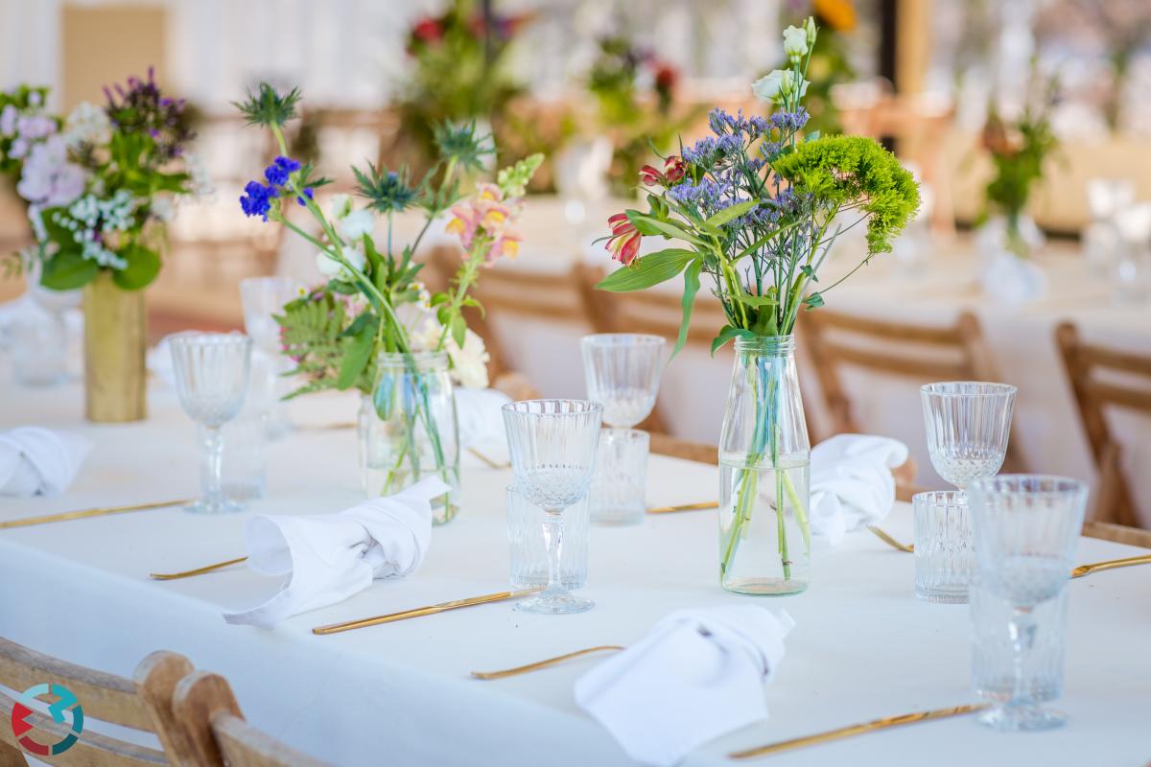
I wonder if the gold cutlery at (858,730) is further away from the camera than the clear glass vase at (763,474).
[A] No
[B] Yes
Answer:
A
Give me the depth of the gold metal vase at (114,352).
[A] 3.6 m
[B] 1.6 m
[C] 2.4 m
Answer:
C
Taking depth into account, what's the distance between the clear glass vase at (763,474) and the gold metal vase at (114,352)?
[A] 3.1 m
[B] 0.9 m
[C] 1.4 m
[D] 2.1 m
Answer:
B
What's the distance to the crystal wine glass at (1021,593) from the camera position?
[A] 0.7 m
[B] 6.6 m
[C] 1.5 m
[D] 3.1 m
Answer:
C
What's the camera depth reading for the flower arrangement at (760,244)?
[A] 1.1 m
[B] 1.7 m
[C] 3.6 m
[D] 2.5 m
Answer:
B
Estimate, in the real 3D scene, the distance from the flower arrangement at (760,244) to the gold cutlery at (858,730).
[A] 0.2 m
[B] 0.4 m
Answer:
B
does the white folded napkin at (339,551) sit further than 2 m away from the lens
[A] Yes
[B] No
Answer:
B
